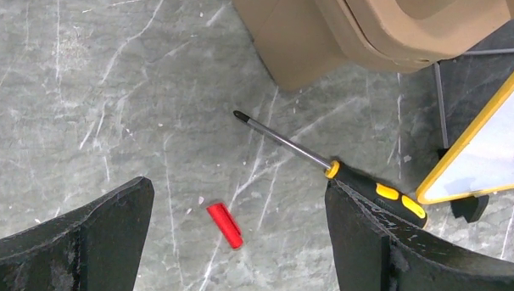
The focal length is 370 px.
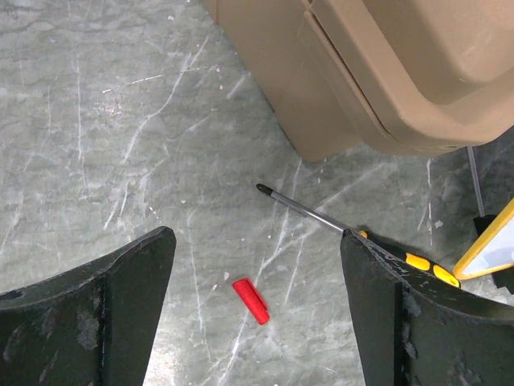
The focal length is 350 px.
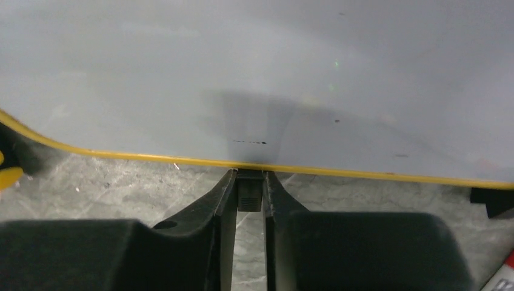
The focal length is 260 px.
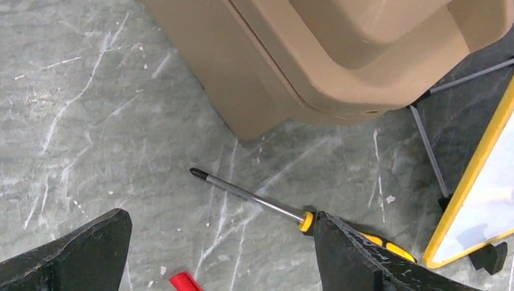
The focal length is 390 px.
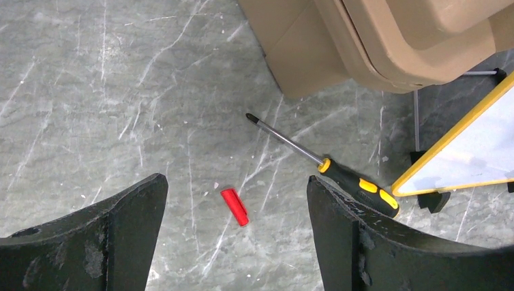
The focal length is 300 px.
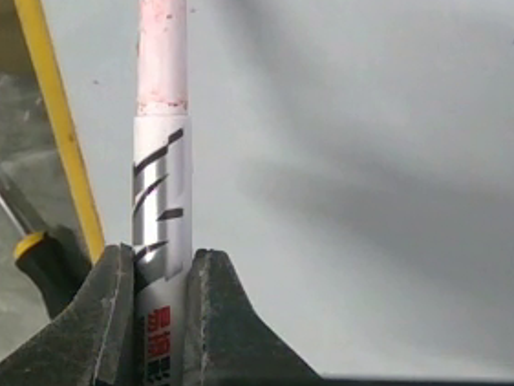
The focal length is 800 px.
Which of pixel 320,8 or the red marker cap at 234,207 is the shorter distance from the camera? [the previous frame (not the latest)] pixel 320,8
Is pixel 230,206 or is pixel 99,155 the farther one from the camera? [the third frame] pixel 99,155
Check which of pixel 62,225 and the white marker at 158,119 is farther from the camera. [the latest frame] pixel 62,225
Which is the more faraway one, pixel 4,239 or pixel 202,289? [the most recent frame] pixel 4,239
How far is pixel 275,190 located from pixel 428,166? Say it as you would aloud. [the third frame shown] ten centimetres
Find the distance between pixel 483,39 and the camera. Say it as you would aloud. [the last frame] fourteen centimetres
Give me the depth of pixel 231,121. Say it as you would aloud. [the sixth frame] eighteen centimetres
